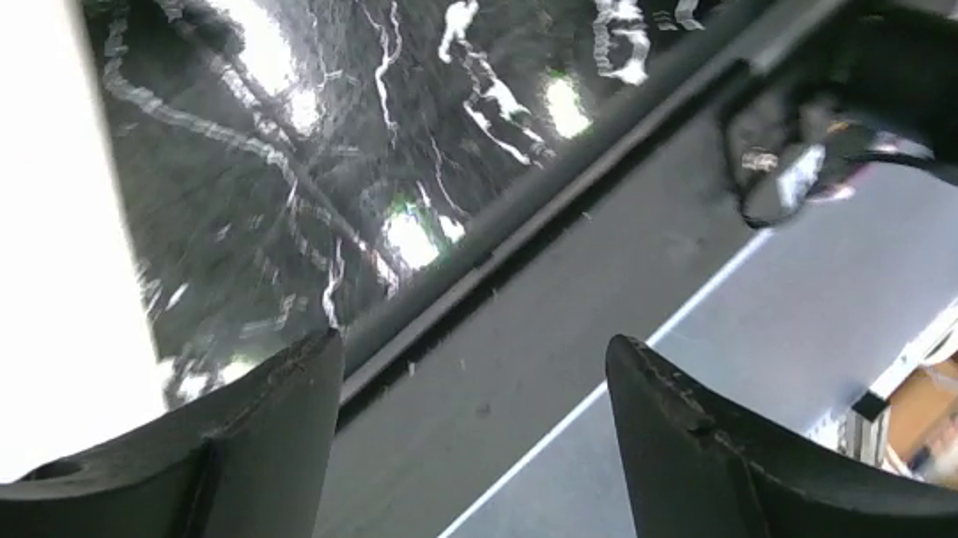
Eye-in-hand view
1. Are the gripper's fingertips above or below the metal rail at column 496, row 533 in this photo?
above
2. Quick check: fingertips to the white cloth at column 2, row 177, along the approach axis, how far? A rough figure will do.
5 centimeters
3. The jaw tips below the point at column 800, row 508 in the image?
no
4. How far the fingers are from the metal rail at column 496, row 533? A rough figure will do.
32 centimeters
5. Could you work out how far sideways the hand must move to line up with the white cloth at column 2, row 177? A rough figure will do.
13 centimeters left
